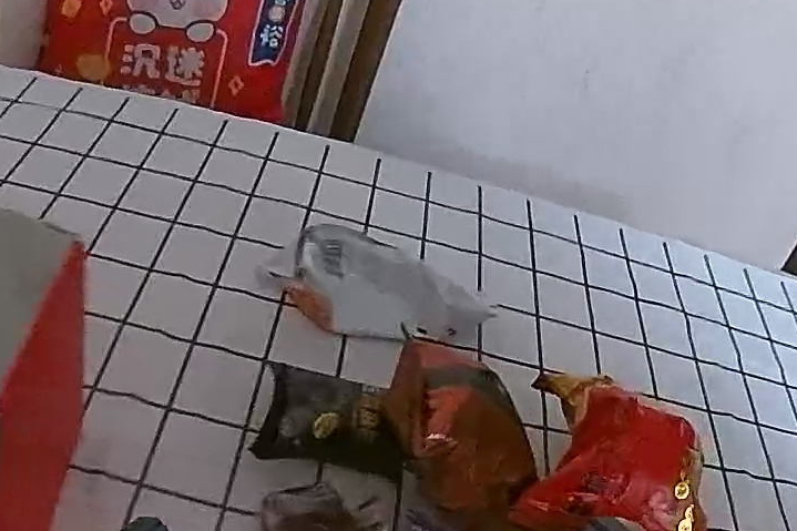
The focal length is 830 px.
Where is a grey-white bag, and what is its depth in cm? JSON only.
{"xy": [381, 287], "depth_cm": 46.2}
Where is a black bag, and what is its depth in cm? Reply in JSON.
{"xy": [325, 419], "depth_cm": 37.4}
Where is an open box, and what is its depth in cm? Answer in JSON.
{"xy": [30, 414], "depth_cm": 26.9}
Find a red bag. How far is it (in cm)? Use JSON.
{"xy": [620, 469], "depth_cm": 36.1}
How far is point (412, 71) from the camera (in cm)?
121.9
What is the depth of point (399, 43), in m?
1.190
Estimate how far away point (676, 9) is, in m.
1.128
